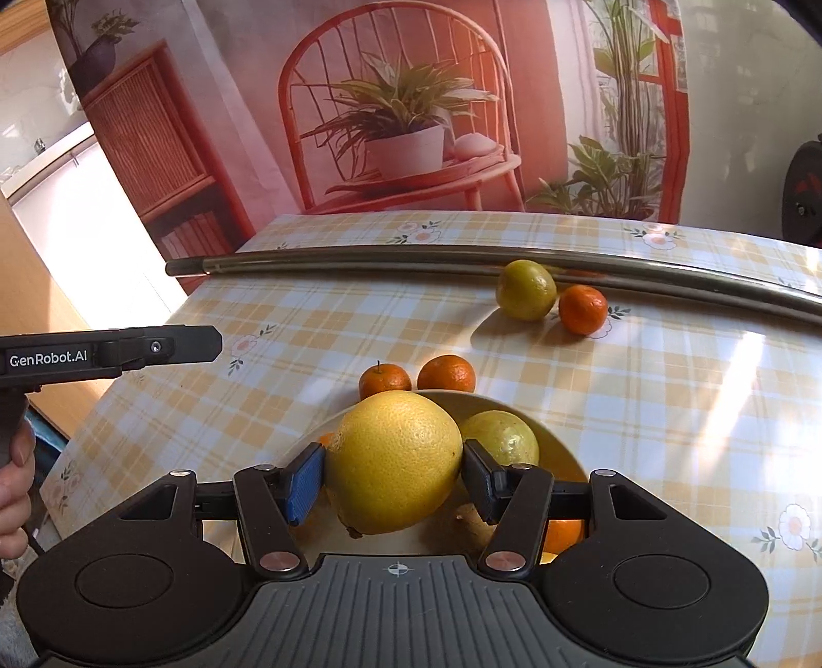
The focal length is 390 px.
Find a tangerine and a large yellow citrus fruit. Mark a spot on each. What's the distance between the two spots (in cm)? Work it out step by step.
Tangerine: at (584, 309), depth ≈ 24.7 cm
Large yellow citrus fruit: at (396, 457), depth ≈ 11.8 cm
Offset across the image ≈ 14.9 cm
Depth offset = 24.7 − 11.8 = 12.9 cm
Distance = √(offset across the image² + depth offset²) = √(14.9² + 12.9²) = 19.7 cm
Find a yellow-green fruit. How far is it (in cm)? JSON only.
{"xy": [525, 289], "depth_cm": 26.4}
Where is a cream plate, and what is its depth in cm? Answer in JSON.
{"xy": [555, 446], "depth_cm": 18.4}
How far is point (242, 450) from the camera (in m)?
0.274
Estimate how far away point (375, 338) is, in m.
0.321
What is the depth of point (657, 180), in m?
0.675
